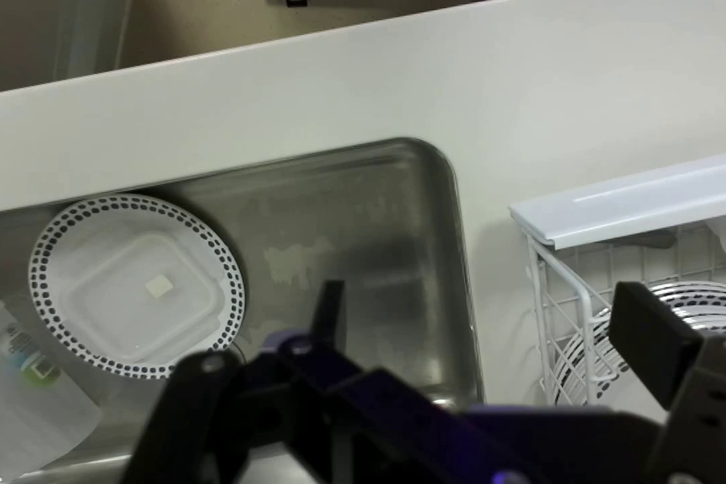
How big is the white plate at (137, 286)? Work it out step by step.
True size ≈ 26.4 cm
Edge pixels: (35, 247), (238, 326)
Size in pixels = √((238 − 35)² + (326 − 247)²) = 218 px
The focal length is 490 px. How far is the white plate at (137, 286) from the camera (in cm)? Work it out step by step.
Distance = focal length × true size ÷ size in pixels = 490 × 26.4 ÷ 218 = 59.3 cm
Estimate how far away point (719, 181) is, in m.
0.416
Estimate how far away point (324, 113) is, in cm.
47.0
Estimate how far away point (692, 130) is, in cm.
49.2
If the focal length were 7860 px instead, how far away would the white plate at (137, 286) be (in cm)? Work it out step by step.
Distance = focal length × true size ÷ size in pixels = 7860 × 26.4 ÷ 218 = 951.9 cm
